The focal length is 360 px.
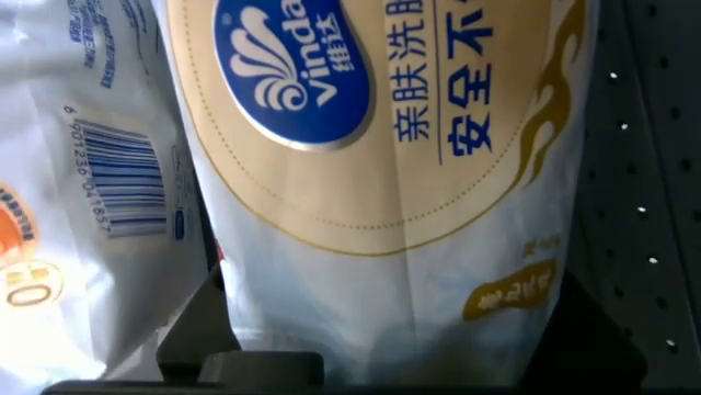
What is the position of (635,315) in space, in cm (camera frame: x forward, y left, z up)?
(21.5, -17.0, -7.0)

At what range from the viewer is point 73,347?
7.4cm

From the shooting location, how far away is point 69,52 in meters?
0.084

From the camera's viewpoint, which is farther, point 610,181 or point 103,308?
point 610,181

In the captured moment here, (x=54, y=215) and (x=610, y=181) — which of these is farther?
(x=610, y=181)

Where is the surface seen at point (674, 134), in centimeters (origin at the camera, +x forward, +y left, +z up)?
(17.8, -16.0, 3.1)

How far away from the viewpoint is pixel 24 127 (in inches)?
2.90

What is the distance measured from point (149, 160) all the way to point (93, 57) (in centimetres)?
2.8

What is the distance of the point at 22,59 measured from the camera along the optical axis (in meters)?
0.076

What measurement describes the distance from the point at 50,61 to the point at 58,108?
10 mm

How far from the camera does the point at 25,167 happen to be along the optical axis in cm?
7.1

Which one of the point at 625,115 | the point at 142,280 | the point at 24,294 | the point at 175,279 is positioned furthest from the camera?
the point at 625,115

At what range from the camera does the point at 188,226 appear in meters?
0.120

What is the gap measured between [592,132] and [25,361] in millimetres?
262

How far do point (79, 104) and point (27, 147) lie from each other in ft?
0.054

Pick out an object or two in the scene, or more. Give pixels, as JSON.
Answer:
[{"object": "pack", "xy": [405, 198]}]

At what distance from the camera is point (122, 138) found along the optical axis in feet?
0.311

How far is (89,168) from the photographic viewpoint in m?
0.082
